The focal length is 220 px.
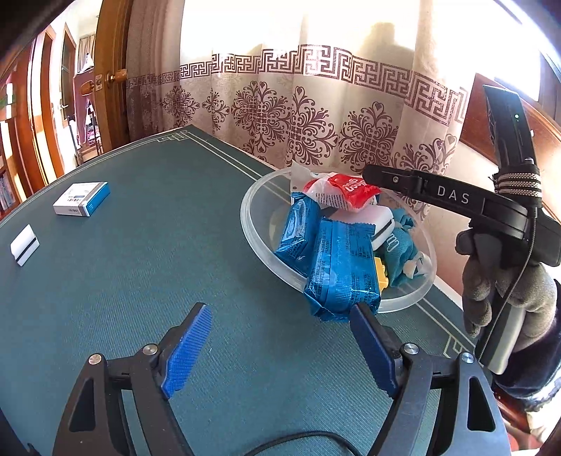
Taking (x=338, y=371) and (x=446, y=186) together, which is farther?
(x=338, y=371)

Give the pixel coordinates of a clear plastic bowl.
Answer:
[259,253]

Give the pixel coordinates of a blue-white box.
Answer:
(82, 198)

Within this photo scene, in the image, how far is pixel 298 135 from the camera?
293mm

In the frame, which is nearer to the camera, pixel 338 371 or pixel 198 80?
pixel 338 371

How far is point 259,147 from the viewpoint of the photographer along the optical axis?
0.40 m

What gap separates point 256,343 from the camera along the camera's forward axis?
15.3 centimetres

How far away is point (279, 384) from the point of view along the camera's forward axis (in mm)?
133

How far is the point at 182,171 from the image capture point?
0.31 meters

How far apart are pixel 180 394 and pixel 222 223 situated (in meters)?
0.18

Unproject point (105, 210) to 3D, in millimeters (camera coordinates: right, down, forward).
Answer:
(-254, -52, 230)

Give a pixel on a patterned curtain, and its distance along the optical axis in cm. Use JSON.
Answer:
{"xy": [316, 116], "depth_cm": 25.8}

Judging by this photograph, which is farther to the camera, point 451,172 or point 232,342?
point 451,172

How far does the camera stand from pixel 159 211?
9.45 inches

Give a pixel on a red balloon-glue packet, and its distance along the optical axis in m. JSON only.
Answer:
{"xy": [347, 191], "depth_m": 0.191}

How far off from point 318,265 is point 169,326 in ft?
0.41

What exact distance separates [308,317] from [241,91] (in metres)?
0.51

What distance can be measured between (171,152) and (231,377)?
41.0 cm

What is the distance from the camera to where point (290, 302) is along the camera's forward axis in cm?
18.1

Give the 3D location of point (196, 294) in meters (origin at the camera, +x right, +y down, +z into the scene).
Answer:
(-0.074, 0.041, 0.173)

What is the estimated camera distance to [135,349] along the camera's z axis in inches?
5.02
